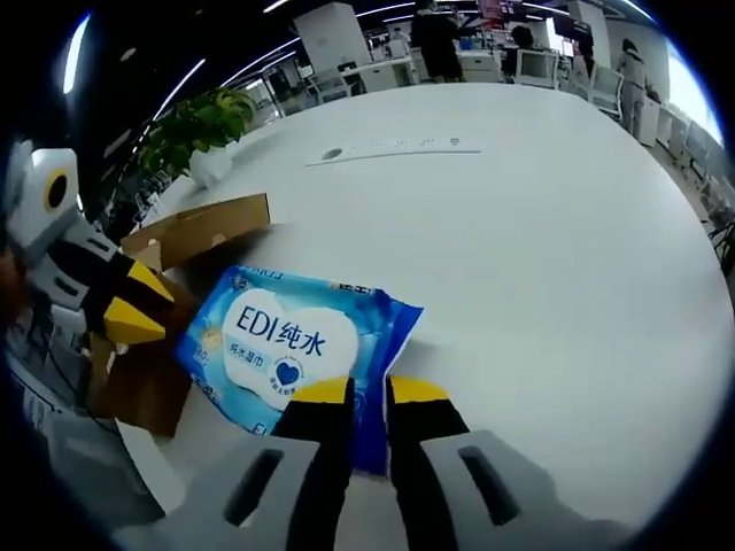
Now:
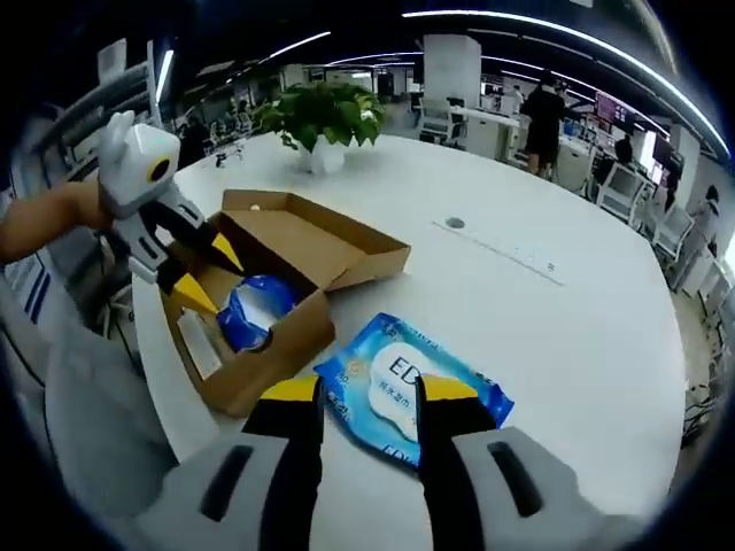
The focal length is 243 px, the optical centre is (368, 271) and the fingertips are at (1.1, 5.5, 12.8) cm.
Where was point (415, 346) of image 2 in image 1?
[264, 287]
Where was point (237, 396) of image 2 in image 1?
[140, 410]
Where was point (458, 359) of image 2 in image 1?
[313, 279]
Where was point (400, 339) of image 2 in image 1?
[249, 287]
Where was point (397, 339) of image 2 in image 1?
[247, 288]
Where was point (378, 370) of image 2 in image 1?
[227, 331]
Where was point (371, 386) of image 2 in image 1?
[225, 353]
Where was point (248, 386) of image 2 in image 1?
[143, 396]
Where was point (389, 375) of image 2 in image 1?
[238, 333]
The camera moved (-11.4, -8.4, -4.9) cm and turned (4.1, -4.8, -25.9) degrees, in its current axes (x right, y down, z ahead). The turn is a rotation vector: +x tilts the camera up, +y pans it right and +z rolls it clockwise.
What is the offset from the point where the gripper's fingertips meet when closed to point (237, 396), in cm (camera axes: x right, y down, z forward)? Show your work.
Same point in image 1: (140, 410)
Lens distortion: too large to triangulate
Depth by eye: about 18.4 cm
Right of the camera: about -12.5 cm
Down from the camera: about 12.0 cm
Offset = (right, down, depth) - fingertips = (-12.5, 12.0, 18.4) - (1.1, 5.5, 12.8) = (-13.6, 6.5, 5.6) cm
Between the fingers? no
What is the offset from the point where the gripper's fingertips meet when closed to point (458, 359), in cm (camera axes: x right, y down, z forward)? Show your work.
Same point in image 1: (313, 279)
Lens distortion: too large to triangulate
Depth by eye: about 21.6 cm
Right of the camera: about 8.9 cm
Down from the camera: about 8.8 cm
Offset = (right, down, depth) - fingertips = (8.9, 8.8, 21.6) - (1.1, 5.5, 12.8) = (7.8, 3.3, 8.8) cm
Between the fingers? no
